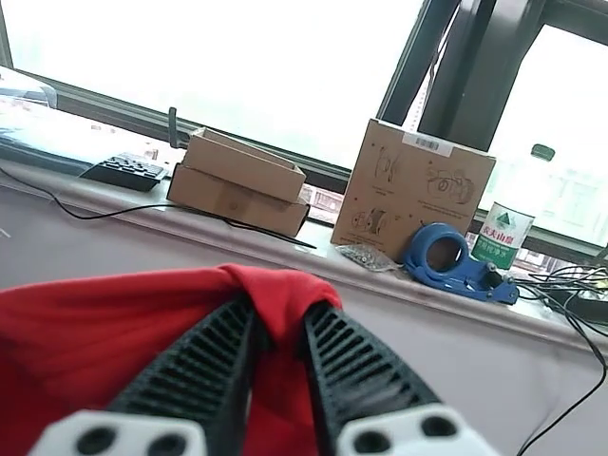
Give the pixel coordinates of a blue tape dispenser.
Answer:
[451,261]

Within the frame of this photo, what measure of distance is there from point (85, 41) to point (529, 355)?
1111mm

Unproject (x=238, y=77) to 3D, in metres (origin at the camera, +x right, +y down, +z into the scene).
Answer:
(-0.183, -0.351, 0.996)

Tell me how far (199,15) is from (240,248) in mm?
629

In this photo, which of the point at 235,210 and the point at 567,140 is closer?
the point at 235,210

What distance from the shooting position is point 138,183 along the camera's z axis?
65.4 centimetres

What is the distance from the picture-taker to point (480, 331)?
2.121 feet

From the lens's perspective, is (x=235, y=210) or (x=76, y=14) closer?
(x=235, y=210)

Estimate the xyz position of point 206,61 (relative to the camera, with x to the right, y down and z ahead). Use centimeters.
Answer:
(-25.6, -38.5, 99.0)

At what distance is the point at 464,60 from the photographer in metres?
0.761

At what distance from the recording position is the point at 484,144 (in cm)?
77.0

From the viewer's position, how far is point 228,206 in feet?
2.121

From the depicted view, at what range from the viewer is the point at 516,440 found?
69.4 cm

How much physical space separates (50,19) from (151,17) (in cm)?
23.6

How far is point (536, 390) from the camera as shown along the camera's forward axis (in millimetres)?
674

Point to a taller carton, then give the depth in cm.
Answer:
(418, 190), 65.7 cm

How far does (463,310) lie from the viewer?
63.0 centimetres

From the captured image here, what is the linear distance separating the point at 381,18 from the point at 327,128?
261mm

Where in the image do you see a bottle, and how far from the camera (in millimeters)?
(508, 223), 663 millimeters
